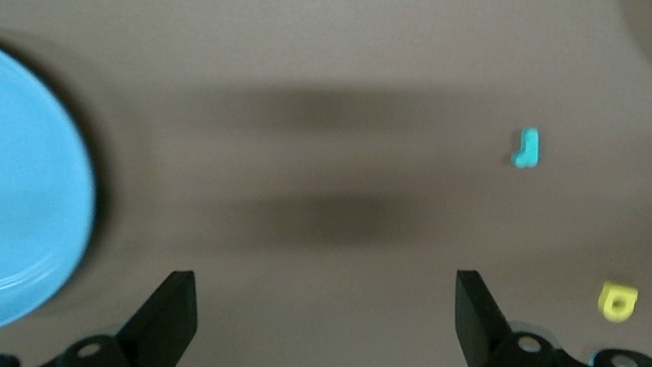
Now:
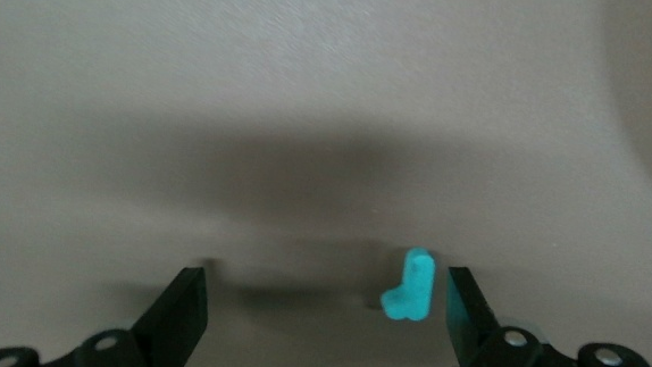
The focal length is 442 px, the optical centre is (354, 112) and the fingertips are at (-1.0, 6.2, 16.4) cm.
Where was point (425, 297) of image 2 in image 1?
[535, 152]
